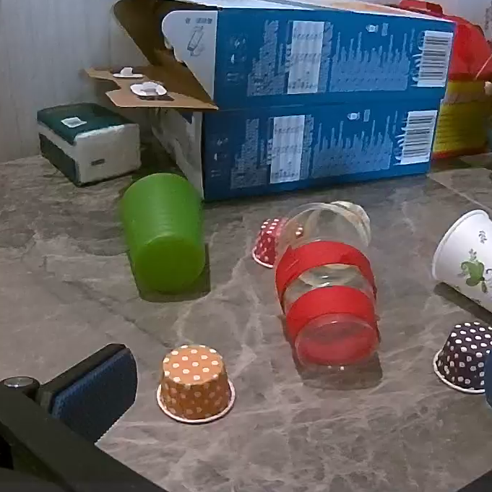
The distance from the orange dotted cup located at (194,393) to the white paper cup located at (480,259) is 233 millimeters.
To fit around the green plastic cup located at (162,204), the fingers should spread 60 millimeters.
The depth of the green plastic cup located at (162,204) is 412 millimeters.
